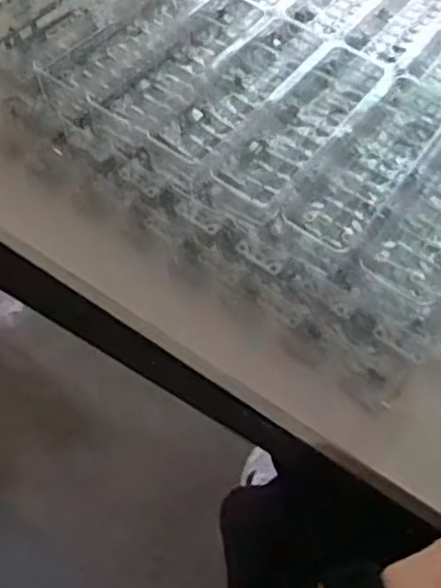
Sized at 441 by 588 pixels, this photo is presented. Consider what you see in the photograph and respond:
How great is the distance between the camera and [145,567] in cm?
122.9

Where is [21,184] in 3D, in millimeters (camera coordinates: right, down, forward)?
(-166, -92, 520)

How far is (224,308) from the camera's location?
0.49m

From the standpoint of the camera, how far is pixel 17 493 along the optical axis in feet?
3.86

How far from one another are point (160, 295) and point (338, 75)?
0.22 m

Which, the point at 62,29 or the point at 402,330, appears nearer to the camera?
the point at 402,330

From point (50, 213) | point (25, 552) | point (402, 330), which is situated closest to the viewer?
point (402, 330)

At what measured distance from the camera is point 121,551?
1.23 m

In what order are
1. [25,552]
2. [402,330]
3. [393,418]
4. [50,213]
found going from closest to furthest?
[402,330], [393,418], [50,213], [25,552]

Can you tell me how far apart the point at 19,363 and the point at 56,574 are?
0.35 m

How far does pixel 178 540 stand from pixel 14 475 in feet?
1.04

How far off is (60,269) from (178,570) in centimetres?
88.3

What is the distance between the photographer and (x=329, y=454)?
0.47 metres

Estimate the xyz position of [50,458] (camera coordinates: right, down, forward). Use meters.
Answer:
(-0.310, 0.288, 1.217)

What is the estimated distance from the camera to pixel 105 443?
1.26m

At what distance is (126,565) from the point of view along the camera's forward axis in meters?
1.22

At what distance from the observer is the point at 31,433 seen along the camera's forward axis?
1208 mm

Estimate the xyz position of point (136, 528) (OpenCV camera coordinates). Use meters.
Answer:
(-0.155, 0.409, 1.243)

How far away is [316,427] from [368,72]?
10.38 inches

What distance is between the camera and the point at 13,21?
0.49m

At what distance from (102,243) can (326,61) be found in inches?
8.99

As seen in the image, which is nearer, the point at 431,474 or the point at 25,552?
the point at 431,474

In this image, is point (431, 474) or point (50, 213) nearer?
point (431, 474)
